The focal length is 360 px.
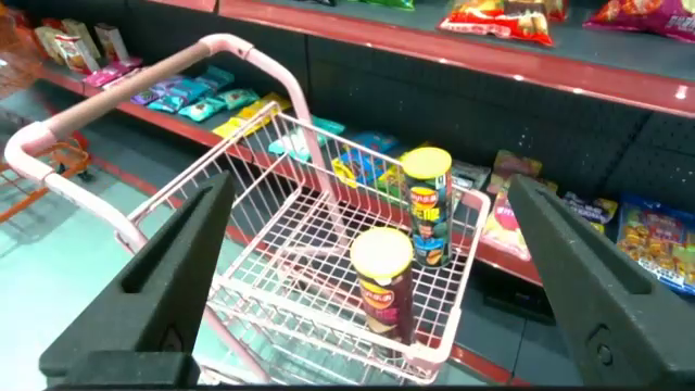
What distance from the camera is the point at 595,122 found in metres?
0.799

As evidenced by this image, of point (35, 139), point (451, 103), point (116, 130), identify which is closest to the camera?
point (35, 139)

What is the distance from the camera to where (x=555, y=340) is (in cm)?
102.7

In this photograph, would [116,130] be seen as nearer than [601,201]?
No

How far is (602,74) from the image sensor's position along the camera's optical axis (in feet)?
1.568

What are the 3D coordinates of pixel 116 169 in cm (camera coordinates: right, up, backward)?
(-123.3, 14.9, -188.0)

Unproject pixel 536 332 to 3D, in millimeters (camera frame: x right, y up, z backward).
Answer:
(562, -401, -1044)

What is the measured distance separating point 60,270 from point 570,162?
72.13 inches

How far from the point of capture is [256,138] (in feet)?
3.493

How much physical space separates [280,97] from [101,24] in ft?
3.162

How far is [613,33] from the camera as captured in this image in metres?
0.567

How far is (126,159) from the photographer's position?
1937 millimetres

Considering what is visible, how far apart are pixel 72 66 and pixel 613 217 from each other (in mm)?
2033

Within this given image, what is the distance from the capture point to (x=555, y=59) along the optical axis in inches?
19.62

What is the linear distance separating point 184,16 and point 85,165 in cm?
110.4

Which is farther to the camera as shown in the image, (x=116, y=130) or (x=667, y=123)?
(x=116, y=130)

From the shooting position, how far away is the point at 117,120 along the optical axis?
6.955ft

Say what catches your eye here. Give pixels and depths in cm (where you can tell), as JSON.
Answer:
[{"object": "green can", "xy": [427, 206], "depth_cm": 52.8}, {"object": "maroon can", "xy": [382, 284], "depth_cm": 37.6}, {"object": "pink cart", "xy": [272, 261]}]
